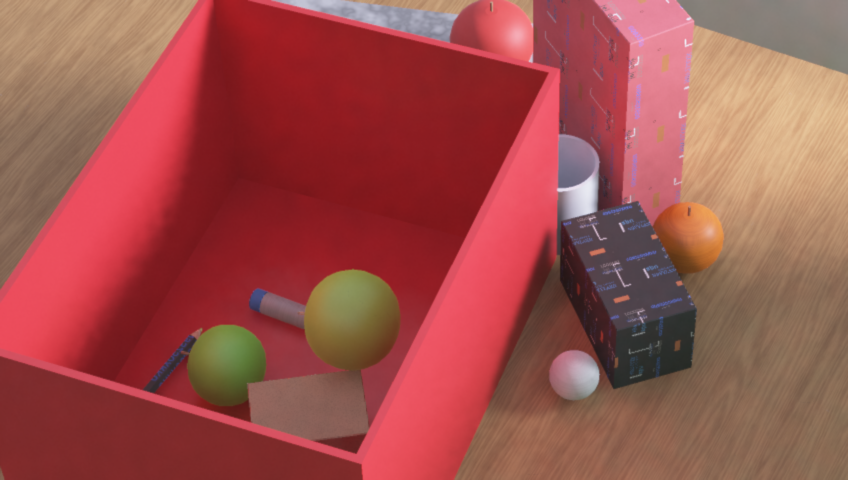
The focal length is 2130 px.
Q: Which of the point at (842, 81) and the ball at (574, 375) is at the greater distance from the camera?
A. the ball at (574, 375) B. the point at (842, 81)
A: B.
Q: Looking at this photo, what's the depth of the box at (627, 294)?
A. 168 cm B. 118 cm C. 241 cm
A: A.
Q: Tell me the distance from the viewpoint to the point at (627, 157).
A. 88 cm B. 175 cm
A: B.
Q: How far off is the point at (807, 339) from whoever took this picture?
A. 109 cm B. 174 cm
A: B.
